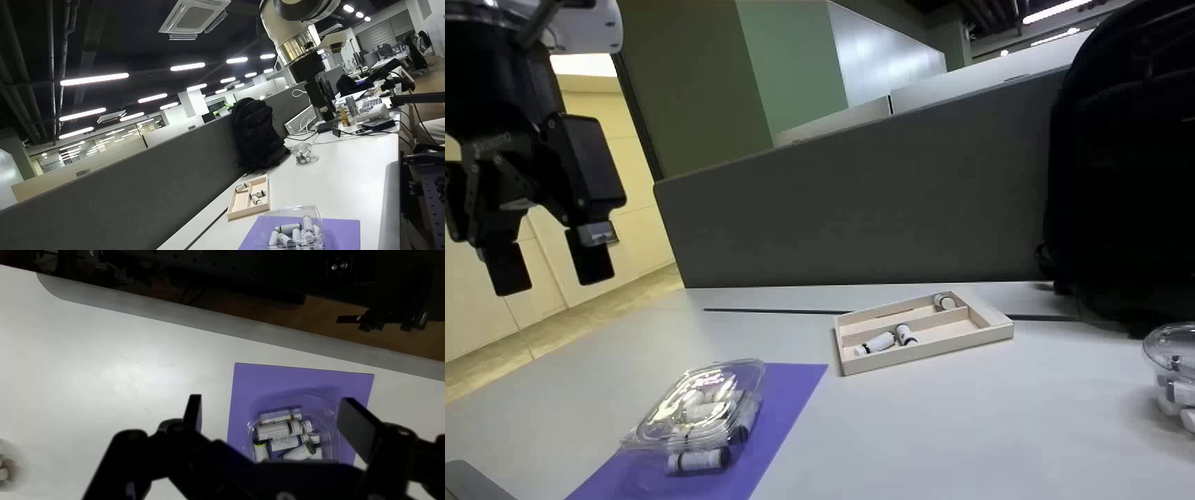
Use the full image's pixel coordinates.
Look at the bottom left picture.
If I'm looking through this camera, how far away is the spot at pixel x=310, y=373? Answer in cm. Depth: 46.7 centimeters.
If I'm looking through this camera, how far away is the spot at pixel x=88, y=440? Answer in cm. Depth: 49.4 centimeters.
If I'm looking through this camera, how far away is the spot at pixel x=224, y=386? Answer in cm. Depth: 47.1 centimeters.
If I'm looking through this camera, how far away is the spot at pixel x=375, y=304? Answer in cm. Depth: 43.8 centimeters.
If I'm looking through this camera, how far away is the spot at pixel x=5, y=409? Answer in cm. Depth: 47.5 centimeters.
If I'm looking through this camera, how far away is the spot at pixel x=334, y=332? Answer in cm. Depth: 129.7 centimeters.
